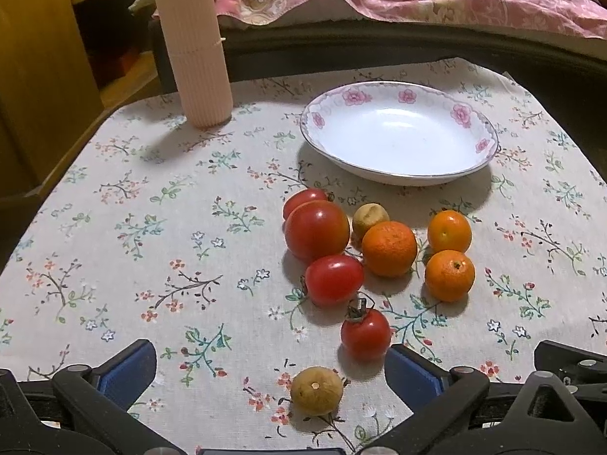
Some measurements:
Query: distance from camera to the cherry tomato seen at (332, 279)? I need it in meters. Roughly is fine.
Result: roughly 0.20 m
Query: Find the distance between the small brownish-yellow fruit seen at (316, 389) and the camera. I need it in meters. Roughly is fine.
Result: roughly 0.16 m
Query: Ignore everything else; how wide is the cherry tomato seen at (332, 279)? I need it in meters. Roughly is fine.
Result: roughly 0.03 m
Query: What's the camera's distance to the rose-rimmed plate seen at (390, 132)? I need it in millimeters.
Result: roughly 326 mm
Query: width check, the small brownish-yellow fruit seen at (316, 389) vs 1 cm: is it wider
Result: yes
